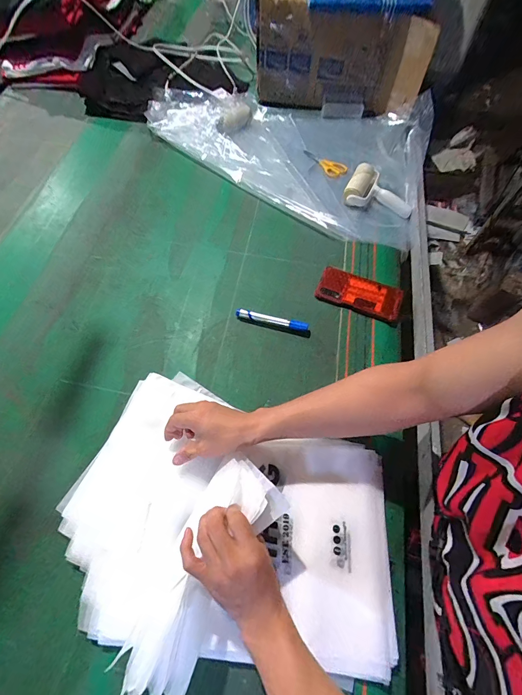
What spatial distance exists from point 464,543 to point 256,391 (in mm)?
343

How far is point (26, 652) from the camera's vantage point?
414 millimetres

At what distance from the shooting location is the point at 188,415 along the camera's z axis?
46.5 centimetres

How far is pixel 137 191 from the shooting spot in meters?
0.795

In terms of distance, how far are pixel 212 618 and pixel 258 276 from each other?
1.868 ft

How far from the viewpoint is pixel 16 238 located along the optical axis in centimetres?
73.4

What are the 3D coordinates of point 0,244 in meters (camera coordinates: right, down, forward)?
(-0.581, -0.231, 0.730)

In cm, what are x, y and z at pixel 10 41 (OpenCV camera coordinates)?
(-74.0, -90.7, 96.9)

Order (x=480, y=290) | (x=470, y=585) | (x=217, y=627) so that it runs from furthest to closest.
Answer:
(x=480, y=290) → (x=217, y=627) → (x=470, y=585)

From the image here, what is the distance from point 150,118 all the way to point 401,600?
117.2 centimetres

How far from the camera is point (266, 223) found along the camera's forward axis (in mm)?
750

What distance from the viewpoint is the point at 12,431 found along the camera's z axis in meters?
0.544

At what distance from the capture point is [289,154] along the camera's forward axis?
33.33 inches

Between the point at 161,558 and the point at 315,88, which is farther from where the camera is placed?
the point at 315,88

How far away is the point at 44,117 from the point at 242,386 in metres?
1.005

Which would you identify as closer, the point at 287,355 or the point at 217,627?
the point at 217,627

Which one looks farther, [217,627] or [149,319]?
[149,319]

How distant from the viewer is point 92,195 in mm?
794

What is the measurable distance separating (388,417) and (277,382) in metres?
0.211

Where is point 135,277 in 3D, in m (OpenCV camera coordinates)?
(-0.260, -0.146, 0.679)

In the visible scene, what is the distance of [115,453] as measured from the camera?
20.04 inches

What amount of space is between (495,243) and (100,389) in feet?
7.996

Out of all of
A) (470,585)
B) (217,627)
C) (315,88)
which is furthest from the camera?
(315,88)
